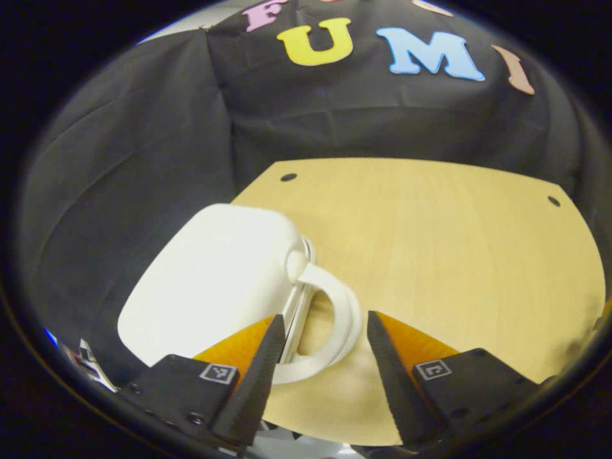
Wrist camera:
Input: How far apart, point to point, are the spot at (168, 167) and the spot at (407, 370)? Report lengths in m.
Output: 1.184 m.
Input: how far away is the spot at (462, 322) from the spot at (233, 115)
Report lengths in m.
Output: 1.417 m.
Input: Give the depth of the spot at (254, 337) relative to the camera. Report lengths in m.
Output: 0.111 m.
